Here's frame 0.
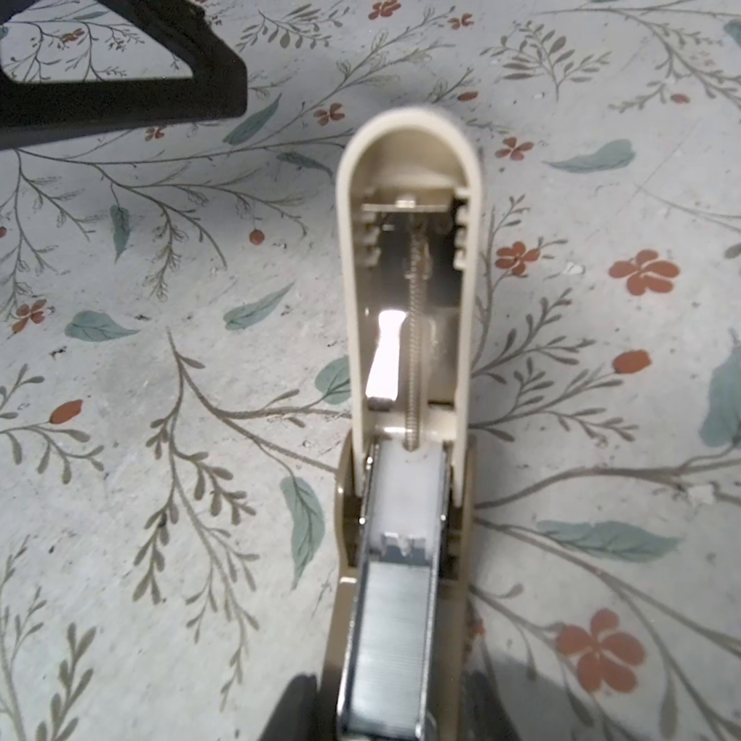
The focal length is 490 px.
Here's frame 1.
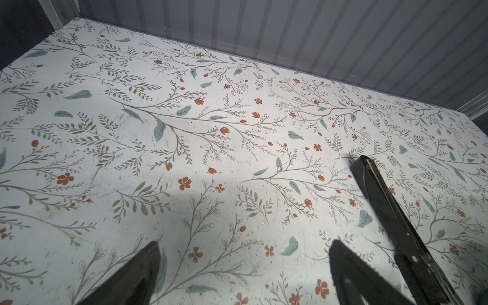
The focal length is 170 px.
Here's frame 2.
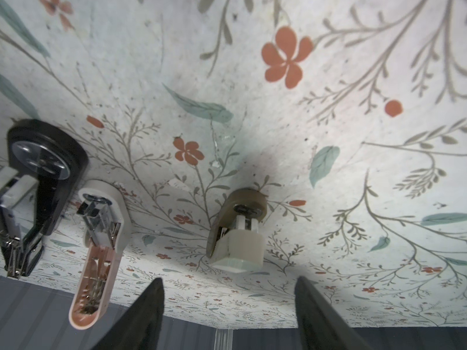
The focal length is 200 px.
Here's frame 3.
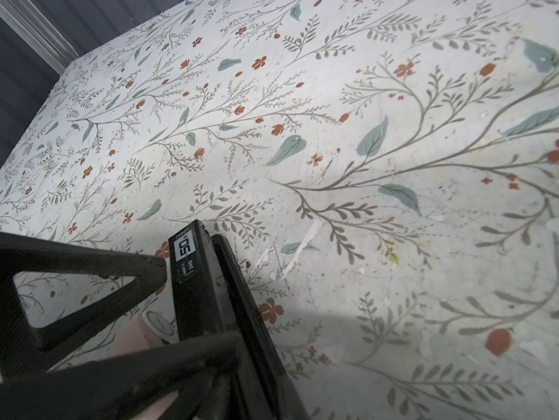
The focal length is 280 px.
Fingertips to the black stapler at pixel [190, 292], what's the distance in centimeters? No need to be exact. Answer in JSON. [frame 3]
{"estimate_cm": 6}
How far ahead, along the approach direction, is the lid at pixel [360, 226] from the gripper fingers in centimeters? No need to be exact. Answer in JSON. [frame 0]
{"estimate_cm": 2}
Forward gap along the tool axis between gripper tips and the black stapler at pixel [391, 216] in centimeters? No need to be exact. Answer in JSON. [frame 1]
{"estimate_cm": 12}
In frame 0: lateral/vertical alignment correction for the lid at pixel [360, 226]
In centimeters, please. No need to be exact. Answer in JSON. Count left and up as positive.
{"left_cm": 0, "up_cm": 8}
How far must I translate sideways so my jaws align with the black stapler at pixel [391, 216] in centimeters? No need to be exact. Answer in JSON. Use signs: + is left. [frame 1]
{"left_cm": -21}
